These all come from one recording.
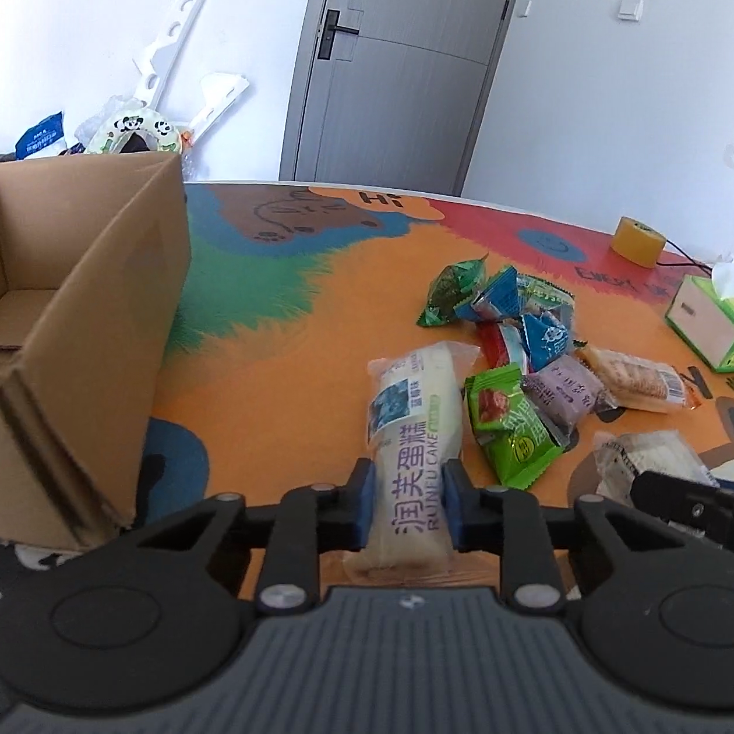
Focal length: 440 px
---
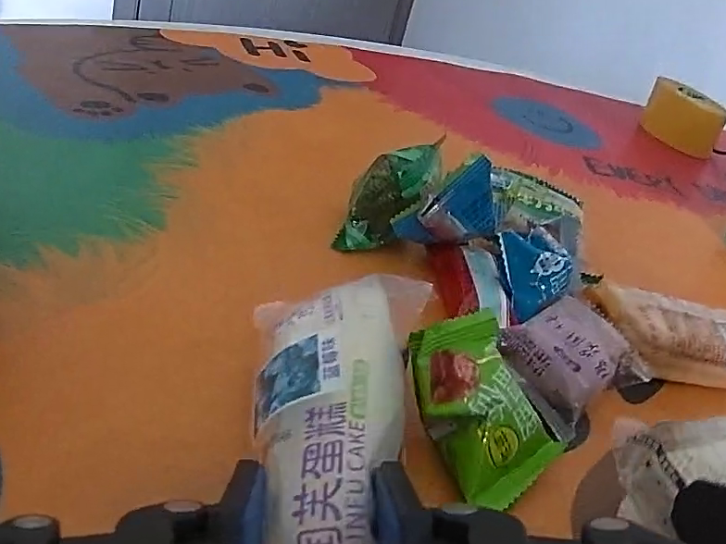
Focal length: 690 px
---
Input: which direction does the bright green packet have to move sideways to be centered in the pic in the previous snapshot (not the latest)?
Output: left
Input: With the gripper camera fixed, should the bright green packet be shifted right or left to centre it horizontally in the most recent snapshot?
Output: left
